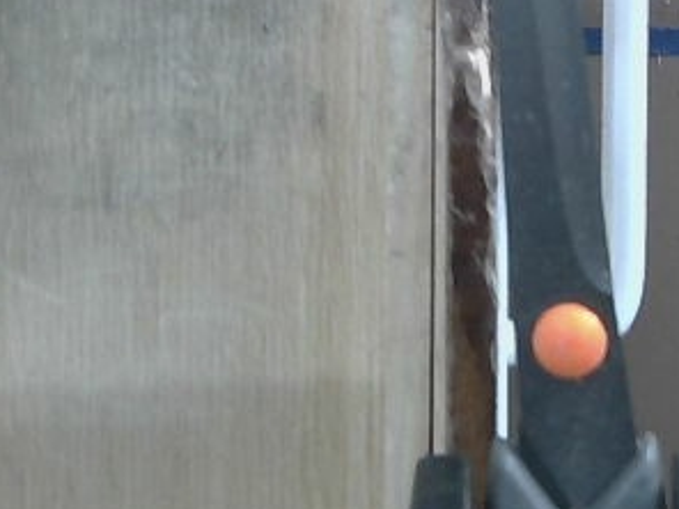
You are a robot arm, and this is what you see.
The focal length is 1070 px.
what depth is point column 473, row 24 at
194 millimetres.
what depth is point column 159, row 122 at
258 millimetres.
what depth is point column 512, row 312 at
143 millimetres.
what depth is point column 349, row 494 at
269 millimetres.
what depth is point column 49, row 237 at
262 millimetres.
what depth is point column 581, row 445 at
142 millimetres.
